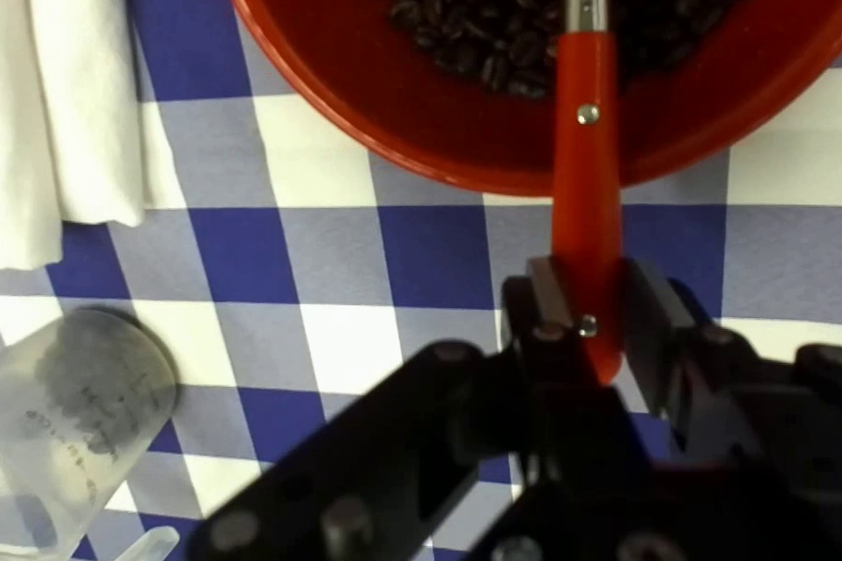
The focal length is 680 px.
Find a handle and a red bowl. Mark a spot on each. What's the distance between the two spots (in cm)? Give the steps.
Handle: pixel (585, 222), depth ≈ 15.9 cm
Red bowl: pixel (461, 134), depth ≈ 19.1 cm
Offset across the image ≈ 3.8 cm
Depth offset = 19.1 - 15.9 = 3.2 cm
Total distance = √(offset across the image² + depth offset²) = √(3.8² + 3.2²) = 5.0 cm
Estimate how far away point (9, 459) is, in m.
0.231
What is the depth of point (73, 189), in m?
0.259
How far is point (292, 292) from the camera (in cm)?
27.5
